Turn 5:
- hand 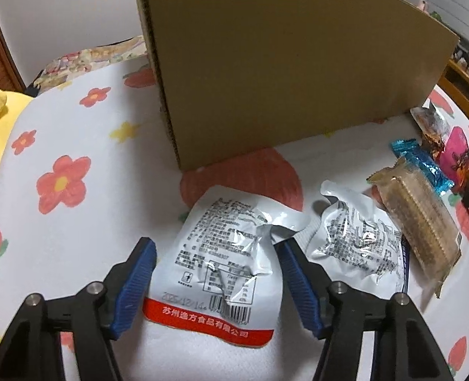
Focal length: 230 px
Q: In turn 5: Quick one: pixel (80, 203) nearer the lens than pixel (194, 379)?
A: Nope.
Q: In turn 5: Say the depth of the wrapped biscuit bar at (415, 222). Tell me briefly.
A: Somewhere near 0.115 m.
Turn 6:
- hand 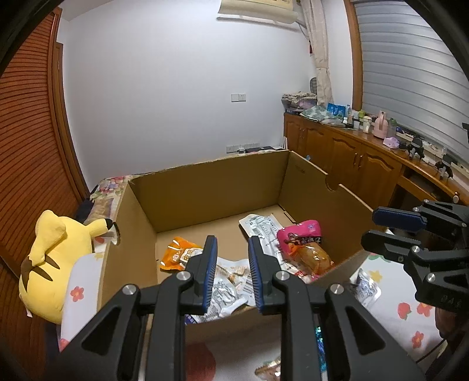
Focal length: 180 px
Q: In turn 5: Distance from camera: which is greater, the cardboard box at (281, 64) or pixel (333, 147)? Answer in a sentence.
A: Pixel (333, 147) is farther.
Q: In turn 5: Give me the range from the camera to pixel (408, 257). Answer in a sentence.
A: That's 0.120 m.
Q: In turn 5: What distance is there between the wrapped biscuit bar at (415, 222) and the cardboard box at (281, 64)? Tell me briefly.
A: About 0.127 m apart.
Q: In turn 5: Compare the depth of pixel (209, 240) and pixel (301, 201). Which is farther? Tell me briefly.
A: Looks like pixel (301, 201).
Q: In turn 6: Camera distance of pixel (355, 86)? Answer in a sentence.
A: I'd estimate 1.242 m.
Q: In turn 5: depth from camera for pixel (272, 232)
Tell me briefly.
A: Around 0.118 m.
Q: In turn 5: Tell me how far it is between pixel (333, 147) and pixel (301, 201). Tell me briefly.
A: roughly 0.059 m
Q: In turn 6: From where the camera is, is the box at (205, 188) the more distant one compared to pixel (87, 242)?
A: Nope.
